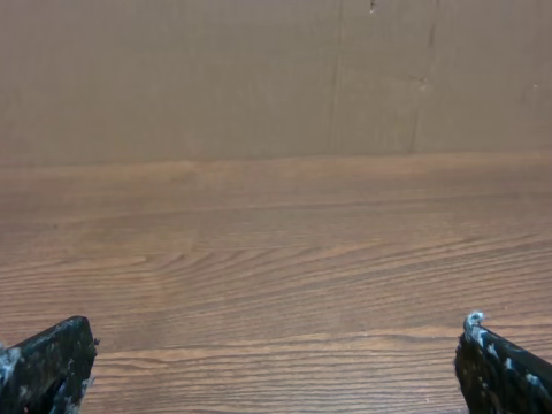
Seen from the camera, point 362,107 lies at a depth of 0.596 meters.
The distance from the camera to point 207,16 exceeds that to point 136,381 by 0.241 meters.
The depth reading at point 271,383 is 0.266 meters.
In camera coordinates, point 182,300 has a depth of 0.337 meters.
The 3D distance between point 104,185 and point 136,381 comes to 0.337 meters.
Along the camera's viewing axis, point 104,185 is 0.531 meters out.
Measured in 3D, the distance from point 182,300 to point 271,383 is 0.116 meters.
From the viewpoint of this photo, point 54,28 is 0.496 meters away.
